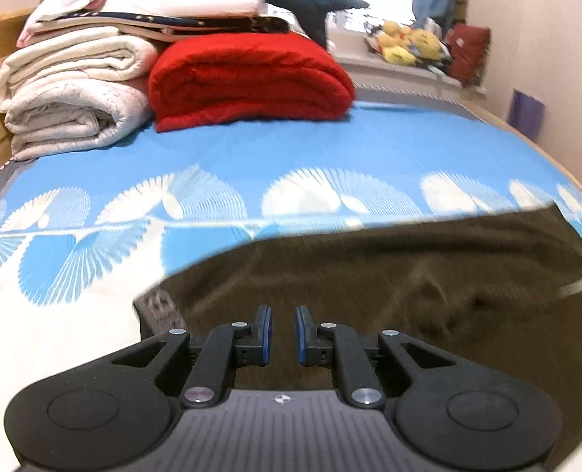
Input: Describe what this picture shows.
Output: A black two-fingered gripper is held over a dark brown garment that looks like pants, spread on a blue and white patterned bed with folded bedding and stuffed toys in the background.
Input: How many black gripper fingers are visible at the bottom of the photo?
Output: There are two black gripper fingers.
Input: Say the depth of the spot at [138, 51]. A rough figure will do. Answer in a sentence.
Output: In this image, the depth of the spot at [138, 51] is roughly 59 centimeters.
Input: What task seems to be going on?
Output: Folding clothes on a bed
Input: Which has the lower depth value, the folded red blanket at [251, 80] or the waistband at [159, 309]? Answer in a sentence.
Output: From the camera's viewpoint, the closer of the folded red blanket at [251, 80] and the waistband at [159, 309] is the waistband.
